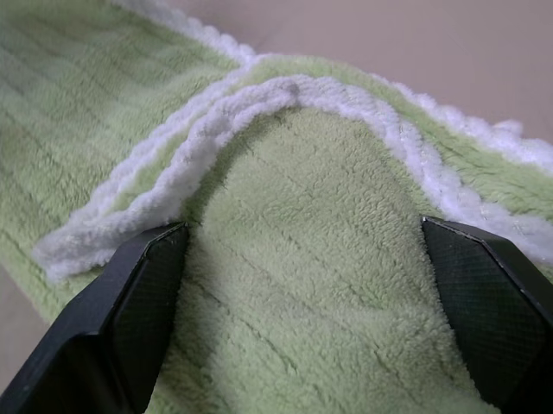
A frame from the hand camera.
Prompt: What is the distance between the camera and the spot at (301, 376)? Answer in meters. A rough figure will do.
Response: 0.07 meters

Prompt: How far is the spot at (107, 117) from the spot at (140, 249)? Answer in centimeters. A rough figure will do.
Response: 6 centimeters

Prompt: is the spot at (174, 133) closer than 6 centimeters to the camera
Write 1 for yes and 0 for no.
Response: 0

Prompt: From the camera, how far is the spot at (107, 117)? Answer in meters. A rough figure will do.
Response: 0.11 meters

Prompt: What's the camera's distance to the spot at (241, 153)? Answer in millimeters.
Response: 103 millimeters

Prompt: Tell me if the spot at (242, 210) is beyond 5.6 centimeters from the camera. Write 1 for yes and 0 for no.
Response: 1

